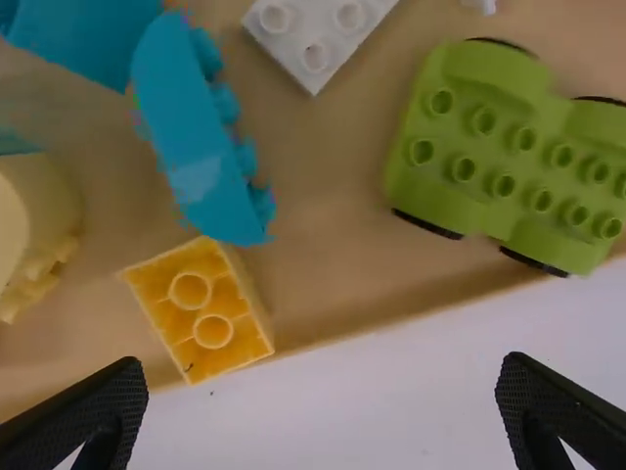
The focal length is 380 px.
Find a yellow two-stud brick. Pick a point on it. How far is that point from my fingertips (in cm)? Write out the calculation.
Where the fingertips would meet: at (323, 377), depth ≈ 9.5 cm
Yellow two-stud brick: at (204, 307), depth ≈ 13.1 cm
Ahead = object depth − fingertip depth = 13.1 − 9.5 = 3.6 cm
Right of the fingertips ≈ -4.0 cm
Down from the fingertips ≈ -1.1 cm
Total distance = √(ahead² + right² + down²) = √(3.6² + (-4.0)² + (-1.1)²) = 5.5 cm
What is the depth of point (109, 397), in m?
0.079
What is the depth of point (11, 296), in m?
0.111
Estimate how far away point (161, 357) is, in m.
0.152
